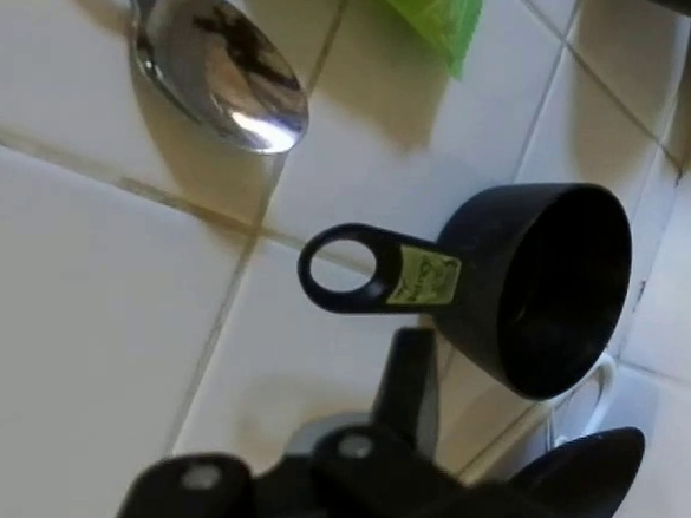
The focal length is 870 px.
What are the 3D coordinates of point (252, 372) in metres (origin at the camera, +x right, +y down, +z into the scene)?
(-0.026, 0.033, 0.260)

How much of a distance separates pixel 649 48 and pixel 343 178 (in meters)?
0.19

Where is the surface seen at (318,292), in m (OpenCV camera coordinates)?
(-0.006, 0.009, 0.231)

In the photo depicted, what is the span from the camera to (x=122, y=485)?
0.24m

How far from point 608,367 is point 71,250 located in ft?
0.96

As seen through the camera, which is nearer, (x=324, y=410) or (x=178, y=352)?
(x=178, y=352)

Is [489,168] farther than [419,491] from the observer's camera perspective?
Yes

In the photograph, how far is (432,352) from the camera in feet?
0.48

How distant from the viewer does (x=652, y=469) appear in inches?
16.62

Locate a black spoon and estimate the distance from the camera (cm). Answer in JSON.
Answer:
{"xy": [587, 479], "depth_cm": 38.4}

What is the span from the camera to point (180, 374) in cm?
24.2

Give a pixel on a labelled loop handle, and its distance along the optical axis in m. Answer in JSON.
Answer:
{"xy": [428, 276], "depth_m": 0.245}

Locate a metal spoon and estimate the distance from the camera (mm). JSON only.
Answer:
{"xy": [216, 67], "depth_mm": 209}

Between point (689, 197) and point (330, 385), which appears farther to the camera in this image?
point (689, 197)

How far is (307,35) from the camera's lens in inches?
9.48

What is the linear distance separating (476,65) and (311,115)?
75mm

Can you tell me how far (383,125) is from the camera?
27.0 cm

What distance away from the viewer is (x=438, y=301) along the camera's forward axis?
252 millimetres

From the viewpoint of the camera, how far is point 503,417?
14.61 inches

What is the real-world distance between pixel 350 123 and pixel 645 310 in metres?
0.25
